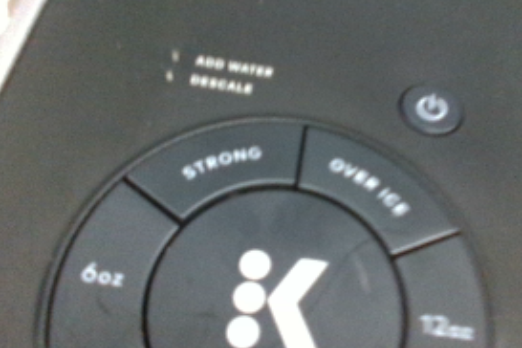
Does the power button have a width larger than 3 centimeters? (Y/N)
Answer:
N
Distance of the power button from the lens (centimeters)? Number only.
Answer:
11.3
